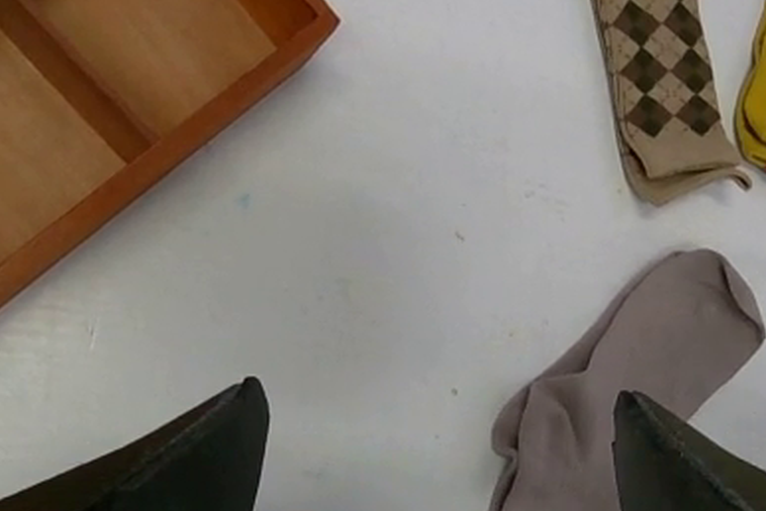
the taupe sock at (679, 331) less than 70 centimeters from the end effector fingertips Yes
